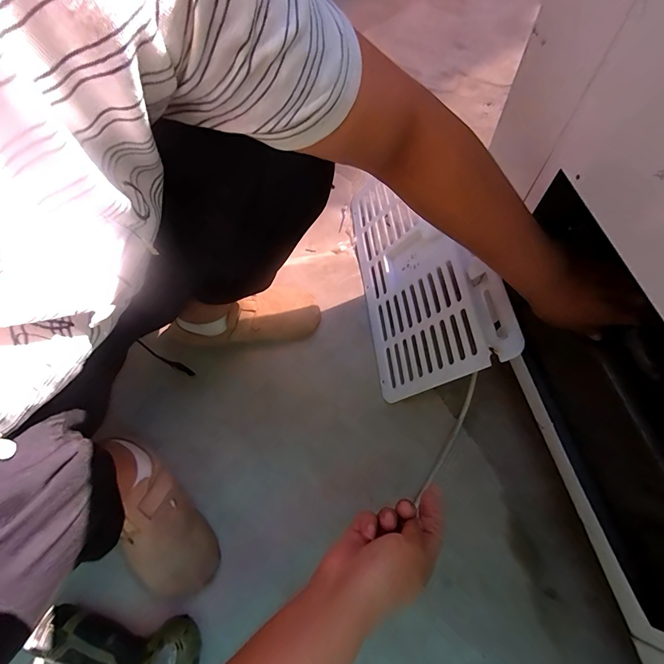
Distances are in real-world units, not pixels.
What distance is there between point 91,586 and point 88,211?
0.526m

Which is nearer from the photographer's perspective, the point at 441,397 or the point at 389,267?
the point at 441,397

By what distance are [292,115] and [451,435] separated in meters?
0.482

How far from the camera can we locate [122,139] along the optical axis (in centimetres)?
19.3

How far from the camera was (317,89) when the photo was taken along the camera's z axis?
0.218m

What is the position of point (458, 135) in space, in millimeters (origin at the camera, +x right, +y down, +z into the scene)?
(104, -162, 304)

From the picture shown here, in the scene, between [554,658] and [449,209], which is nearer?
[449,209]

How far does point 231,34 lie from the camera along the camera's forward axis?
0.577 feet

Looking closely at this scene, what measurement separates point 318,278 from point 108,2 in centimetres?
55.8

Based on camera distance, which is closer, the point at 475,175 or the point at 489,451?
the point at 475,175

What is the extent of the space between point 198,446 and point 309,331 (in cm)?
25.4

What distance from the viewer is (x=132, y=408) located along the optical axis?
57.4 centimetres

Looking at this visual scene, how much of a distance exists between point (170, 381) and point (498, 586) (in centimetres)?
54.4

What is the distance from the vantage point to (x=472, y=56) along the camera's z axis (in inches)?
39.96

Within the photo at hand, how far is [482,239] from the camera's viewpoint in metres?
0.354

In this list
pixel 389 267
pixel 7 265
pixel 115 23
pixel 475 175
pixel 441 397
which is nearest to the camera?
pixel 115 23

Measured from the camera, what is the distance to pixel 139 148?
201mm

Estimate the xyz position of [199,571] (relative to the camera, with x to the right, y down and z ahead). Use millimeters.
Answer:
(-169, 306, 472)

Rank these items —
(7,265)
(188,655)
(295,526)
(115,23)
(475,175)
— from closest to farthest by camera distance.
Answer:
(115,23) → (7,265) → (475,175) → (188,655) → (295,526)

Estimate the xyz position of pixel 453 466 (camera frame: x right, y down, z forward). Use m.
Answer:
(0.176, 0.195, 0.535)

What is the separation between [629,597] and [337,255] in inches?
24.06

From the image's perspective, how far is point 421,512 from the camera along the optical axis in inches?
13.95

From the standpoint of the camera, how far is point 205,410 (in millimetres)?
594
